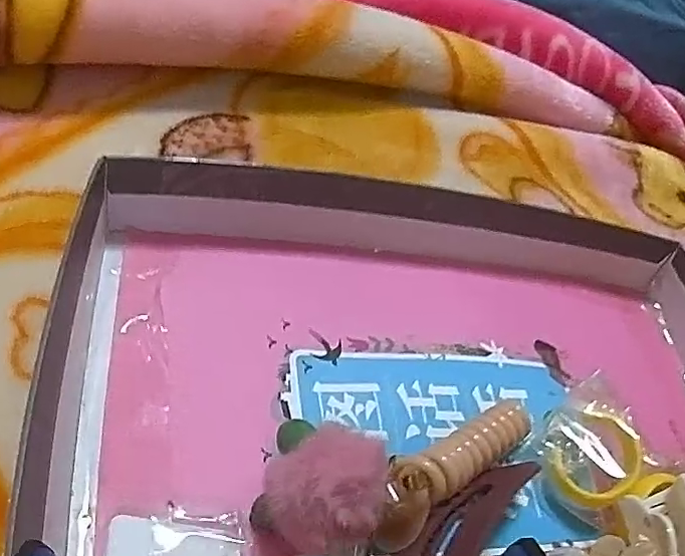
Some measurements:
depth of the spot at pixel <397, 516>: 0.17 meters
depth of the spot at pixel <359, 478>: 0.17 meters
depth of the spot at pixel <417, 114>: 0.39 meters
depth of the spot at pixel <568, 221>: 0.30 meters
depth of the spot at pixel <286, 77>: 0.39 meters
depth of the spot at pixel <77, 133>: 0.31 meters
